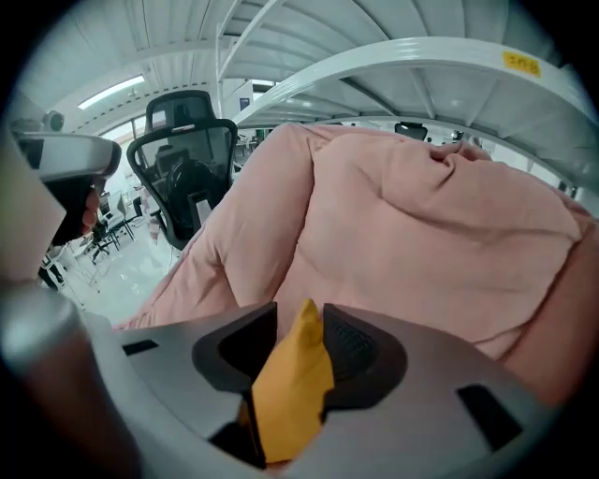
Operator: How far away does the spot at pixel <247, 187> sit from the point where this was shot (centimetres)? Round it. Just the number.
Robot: 22
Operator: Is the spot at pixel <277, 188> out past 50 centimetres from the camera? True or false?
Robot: False.
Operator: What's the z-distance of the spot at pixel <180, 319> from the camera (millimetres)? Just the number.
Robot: 183
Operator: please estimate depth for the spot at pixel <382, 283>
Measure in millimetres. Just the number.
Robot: 137
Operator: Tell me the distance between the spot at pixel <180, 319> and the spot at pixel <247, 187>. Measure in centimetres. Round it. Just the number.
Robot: 26
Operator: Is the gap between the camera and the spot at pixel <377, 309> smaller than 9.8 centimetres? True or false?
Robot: False.
